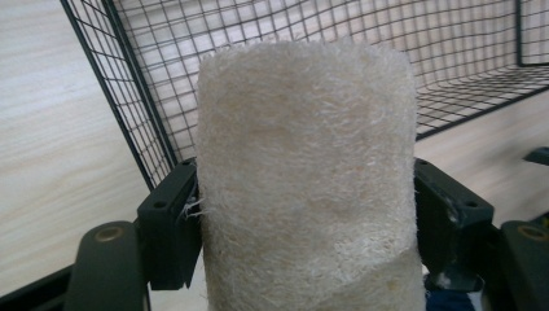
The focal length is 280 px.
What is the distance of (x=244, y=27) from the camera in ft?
0.720

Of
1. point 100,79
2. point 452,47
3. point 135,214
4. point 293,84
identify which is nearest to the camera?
point 293,84

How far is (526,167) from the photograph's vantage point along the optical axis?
0.335m

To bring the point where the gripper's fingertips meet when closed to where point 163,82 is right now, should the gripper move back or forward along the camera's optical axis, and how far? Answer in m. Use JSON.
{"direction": "forward", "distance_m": 0.098}

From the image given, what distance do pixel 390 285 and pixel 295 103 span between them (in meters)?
0.049

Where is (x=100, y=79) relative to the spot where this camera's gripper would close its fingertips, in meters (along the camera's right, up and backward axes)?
(-0.090, 0.043, -0.016)

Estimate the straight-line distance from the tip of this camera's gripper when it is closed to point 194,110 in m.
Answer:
0.137

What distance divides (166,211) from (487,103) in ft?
1.143

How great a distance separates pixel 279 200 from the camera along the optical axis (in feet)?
0.211

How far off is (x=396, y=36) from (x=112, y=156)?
0.263 m

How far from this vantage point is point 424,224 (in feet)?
0.265

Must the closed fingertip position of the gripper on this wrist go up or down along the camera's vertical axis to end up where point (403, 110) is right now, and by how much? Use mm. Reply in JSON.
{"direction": "up", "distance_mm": 18}

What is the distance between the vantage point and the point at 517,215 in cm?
34.9

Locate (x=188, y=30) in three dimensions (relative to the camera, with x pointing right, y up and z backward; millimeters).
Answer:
(-64, 93, -208)

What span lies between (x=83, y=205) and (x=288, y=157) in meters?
0.216

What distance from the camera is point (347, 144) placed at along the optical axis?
0.207 feet

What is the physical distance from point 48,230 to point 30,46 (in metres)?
0.132

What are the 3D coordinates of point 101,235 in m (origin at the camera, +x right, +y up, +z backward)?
(-0.040, -0.018, -0.065)

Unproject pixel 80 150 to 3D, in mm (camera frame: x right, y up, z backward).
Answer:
(-143, 4, -205)

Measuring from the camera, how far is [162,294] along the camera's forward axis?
249 millimetres

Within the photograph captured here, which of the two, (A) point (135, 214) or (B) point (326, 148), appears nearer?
(B) point (326, 148)

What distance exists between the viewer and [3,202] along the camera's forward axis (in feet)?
0.654

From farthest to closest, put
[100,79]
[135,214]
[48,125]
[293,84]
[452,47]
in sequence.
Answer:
[452,47] → [135,214] → [48,125] → [100,79] → [293,84]

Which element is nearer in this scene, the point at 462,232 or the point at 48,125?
the point at 462,232

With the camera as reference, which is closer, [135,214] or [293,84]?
[293,84]

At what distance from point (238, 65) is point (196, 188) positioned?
0.040 meters

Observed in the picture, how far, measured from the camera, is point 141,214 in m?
0.066
